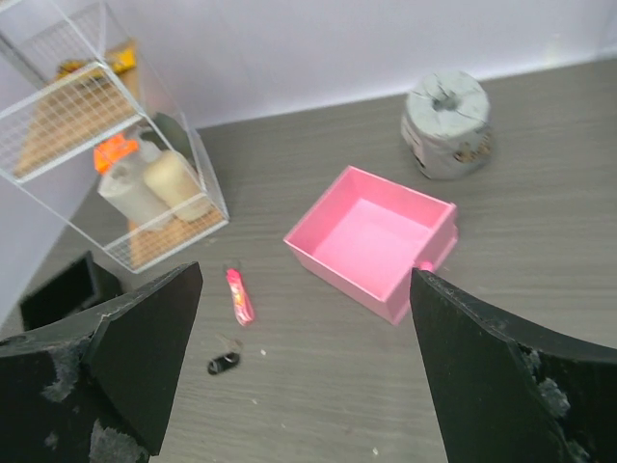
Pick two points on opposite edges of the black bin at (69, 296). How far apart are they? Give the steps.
Actual size ~ 15.4 cm
Opposite edges: (20, 308), (108, 271)
Size in pixels = sqrt((108 - 20)**2 + (308 - 271)**2) = 95 px
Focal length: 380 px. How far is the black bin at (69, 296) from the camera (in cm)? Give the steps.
Depth = focal length * actual size / size in pixels = 380 * 15.4 / 95 = 61.6 cm
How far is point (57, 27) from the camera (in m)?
0.760
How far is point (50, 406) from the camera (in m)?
0.065
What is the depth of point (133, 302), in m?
0.101
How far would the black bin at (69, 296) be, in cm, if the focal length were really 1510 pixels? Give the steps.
Depth = focal length * actual size / size in pixels = 1510 * 15.4 / 95 = 244.8 cm
